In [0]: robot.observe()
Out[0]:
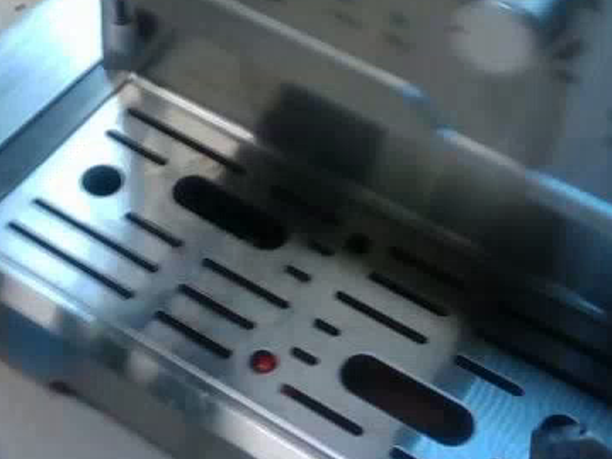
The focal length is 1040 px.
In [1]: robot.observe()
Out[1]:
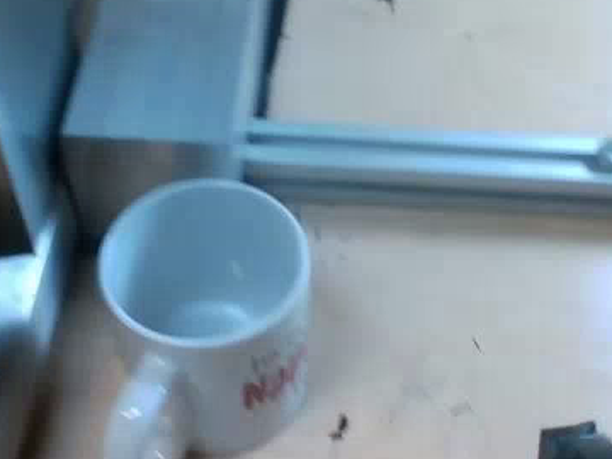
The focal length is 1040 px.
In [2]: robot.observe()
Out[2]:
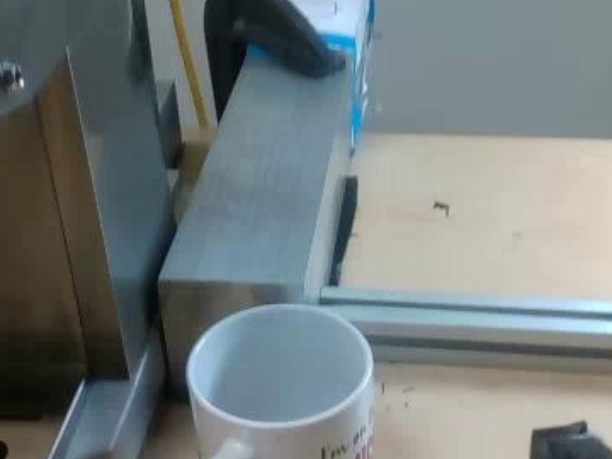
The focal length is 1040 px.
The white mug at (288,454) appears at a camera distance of 42.2 centimetres.
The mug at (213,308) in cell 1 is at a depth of 45.9 centimetres.
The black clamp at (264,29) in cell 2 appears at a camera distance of 72.6 centimetres.
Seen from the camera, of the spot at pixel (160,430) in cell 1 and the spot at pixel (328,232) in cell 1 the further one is the spot at pixel (328,232) in cell 1.
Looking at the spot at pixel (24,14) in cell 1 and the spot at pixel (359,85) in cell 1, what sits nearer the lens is the spot at pixel (24,14) in cell 1.
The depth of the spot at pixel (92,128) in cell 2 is 45.7 centimetres.
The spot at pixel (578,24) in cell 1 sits 62.1 centimetres from the camera.
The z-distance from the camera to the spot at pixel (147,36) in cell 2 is 54.3 centimetres.
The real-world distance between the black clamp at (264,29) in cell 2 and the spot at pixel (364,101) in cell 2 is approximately 10.8 centimetres.
